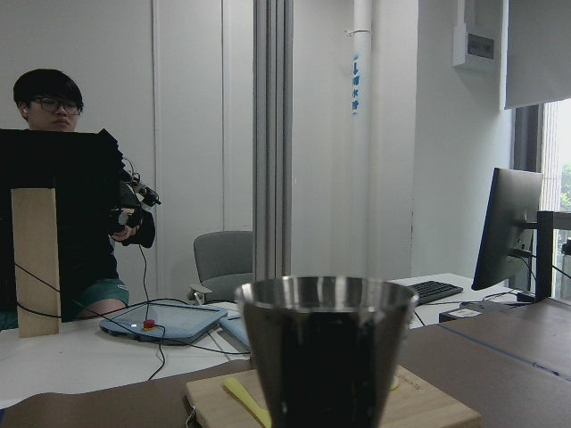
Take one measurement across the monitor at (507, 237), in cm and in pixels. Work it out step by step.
Physical size ≈ 31.7 cm
Endpoints: (499, 282), (520, 171)
Size in the image = √((520 − 499)² + (282 − 171)²) = 113 px
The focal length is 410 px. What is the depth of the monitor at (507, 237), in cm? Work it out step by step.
Depth = focal length × physical size / size in the image = 410 × 31.7 / 113 = 115.0 cm
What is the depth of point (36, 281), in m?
1.106
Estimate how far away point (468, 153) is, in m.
2.731
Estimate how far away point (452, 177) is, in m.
2.673
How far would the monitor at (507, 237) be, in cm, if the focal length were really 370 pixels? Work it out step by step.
Depth = focal length × physical size / size in the image = 370 × 31.7 / 113 = 103.8 cm
